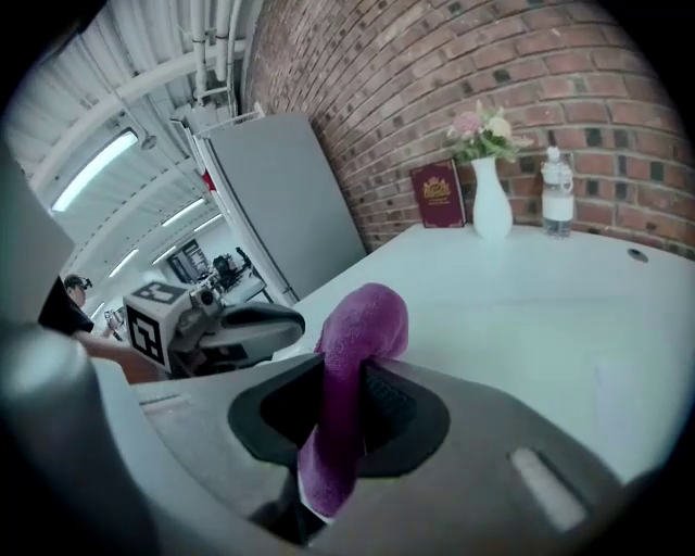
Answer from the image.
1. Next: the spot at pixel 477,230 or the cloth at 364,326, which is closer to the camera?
The cloth at 364,326
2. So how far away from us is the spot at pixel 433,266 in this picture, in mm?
~360 millimetres
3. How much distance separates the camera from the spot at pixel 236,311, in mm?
~179 millimetres
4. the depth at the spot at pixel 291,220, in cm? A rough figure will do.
~74 centimetres
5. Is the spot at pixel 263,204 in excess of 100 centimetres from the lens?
No
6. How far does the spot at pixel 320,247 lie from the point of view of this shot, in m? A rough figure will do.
~0.84 metres
